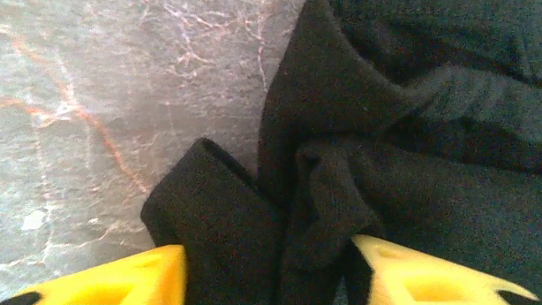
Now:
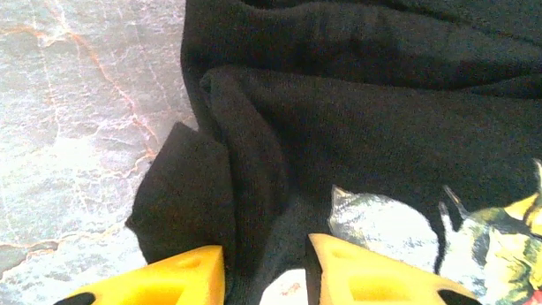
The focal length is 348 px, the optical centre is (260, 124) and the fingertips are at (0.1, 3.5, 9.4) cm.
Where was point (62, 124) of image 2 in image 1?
[57, 225]
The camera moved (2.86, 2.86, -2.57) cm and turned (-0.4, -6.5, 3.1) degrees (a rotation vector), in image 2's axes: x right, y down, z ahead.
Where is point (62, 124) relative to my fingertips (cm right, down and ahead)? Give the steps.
In image 1: (57, 225)
Lens distortion: small
Corrected for the turn = (57, 225) rotated by (0.4, 6.5, -3.1) degrees = (112, 226)
Shift in y = 226 - 124 = 102 px
Pixels from centre = 226 - 124 = 102 px
Depth = (focal length * move down - pixels from centre * move ahead) / shift = (348 * 2.86 - 102 * (-2.57)) / 102 = (995.28 - (-262.14)) / 102 = 1257.42 / 102 = 12.3 cm
Right of the camera = (x - centre x) * depth / focal length = (62 - 260) * 12.3 / 348 = -7.0 cm
Down from the camera = (y - centre y) * depth / focal length = (124 - 124) * 12.3 / 348 = 0.0 cm
From the fingertips = (right, down, depth) - fingertips = (-7.0, 0.0, 12.3) - (0.1, 3.5, 9.4) = (-7.1, -3.5, 2.9) cm
Between the fingers? no
